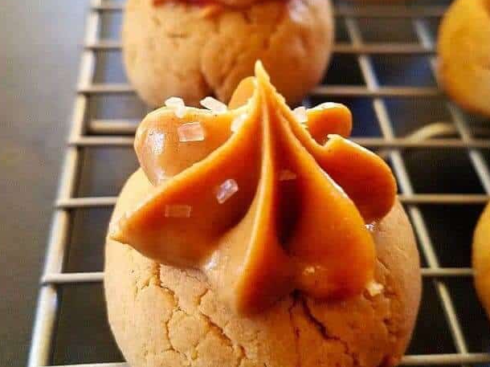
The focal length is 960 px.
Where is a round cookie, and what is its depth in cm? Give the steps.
Pixel: (261, 345)
Edge pixels: (114, 332), (407, 340)
Size in pixels = sqrt((407 - 114)^2 + (340 - 332)^2) = 293 px
Physical size: about 3.7 cm
Distance from the camera = focal length * physical size / size in pixels = 960 * 3.7 / 293 = 12.1 cm
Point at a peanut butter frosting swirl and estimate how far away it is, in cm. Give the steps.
Pixel: (259, 196)
Edge pixels: (143, 168), (379, 219)
Size in pixels = sqrt((379 - 143)^2 + (219 - 168)^2) = 241 px
Physical size: about 3.0 cm
Distance from the camera = focal length * physical size / size in pixels = 960 * 3.0 / 241 = 12.0 cm
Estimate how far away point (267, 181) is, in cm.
11.6
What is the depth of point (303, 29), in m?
0.16
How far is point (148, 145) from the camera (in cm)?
12.2
